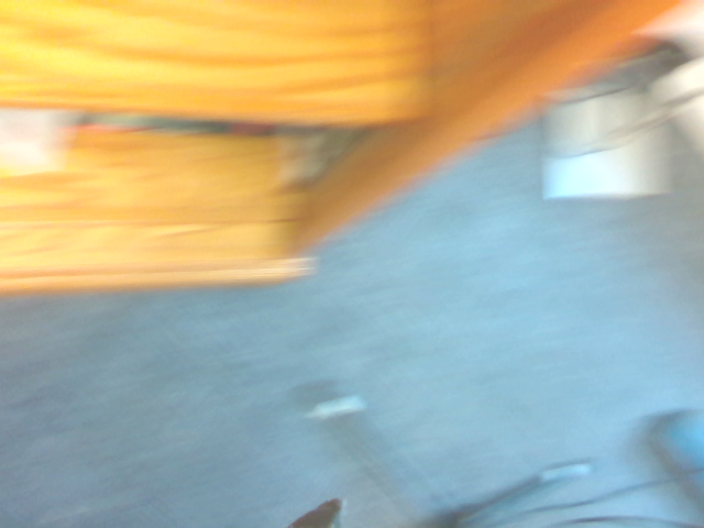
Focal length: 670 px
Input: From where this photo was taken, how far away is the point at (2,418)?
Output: The depth is 23.5 inches.
